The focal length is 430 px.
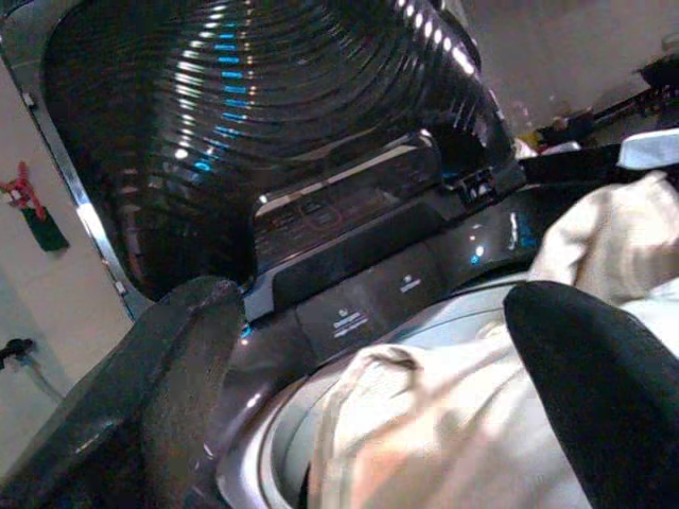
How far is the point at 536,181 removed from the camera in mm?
489

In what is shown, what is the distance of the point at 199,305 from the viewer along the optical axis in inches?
3.16

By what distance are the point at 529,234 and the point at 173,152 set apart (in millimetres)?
376

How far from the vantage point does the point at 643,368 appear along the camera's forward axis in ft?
0.215

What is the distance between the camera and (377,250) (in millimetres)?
478

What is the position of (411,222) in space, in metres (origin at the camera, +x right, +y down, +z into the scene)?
(0.076, -0.035, 0.484)

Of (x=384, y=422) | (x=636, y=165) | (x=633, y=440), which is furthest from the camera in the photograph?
(x=636, y=165)

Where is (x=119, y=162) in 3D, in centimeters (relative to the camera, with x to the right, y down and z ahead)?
(-21.2, -8.5, 40.7)

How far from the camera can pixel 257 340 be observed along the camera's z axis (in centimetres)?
44.0

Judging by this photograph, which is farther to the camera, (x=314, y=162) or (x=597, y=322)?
(x=314, y=162)

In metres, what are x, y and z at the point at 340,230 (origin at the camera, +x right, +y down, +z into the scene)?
(-0.003, -0.024, 0.465)

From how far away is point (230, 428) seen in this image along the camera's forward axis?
41.6cm

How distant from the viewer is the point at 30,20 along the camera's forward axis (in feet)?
1.364

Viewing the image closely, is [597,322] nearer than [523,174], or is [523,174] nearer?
[597,322]

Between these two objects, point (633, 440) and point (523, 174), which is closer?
point (633, 440)

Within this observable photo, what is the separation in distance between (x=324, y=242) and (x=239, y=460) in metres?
0.225

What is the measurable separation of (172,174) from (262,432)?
26.2 centimetres

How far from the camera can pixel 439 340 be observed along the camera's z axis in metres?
0.442

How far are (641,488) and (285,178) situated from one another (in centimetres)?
40.4

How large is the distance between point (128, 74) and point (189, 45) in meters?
0.065

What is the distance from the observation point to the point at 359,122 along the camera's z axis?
1.503 ft

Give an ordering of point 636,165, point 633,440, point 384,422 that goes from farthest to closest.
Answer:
point 636,165 > point 384,422 > point 633,440

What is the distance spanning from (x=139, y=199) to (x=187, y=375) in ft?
1.248
